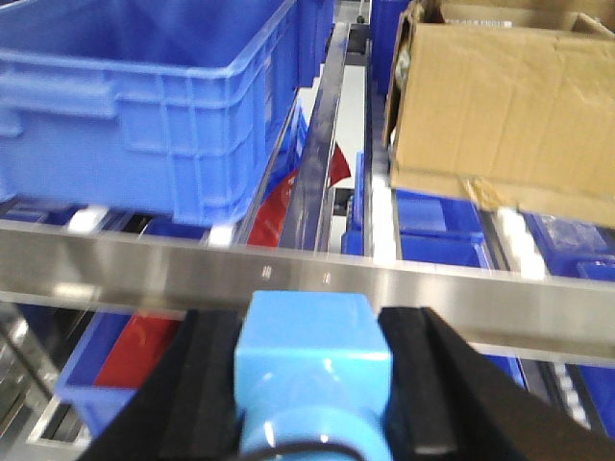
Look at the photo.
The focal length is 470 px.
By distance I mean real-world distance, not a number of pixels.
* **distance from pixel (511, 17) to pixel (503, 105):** 13.2 inches
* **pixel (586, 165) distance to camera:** 20.6 inches
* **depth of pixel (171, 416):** 3.2 inches
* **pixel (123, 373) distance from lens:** 33.4 inches
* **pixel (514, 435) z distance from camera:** 2.8 inches
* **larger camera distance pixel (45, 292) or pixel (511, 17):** pixel (511, 17)
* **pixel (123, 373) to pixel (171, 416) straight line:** 33.8 inches
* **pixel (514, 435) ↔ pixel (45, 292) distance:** 20.9 inches
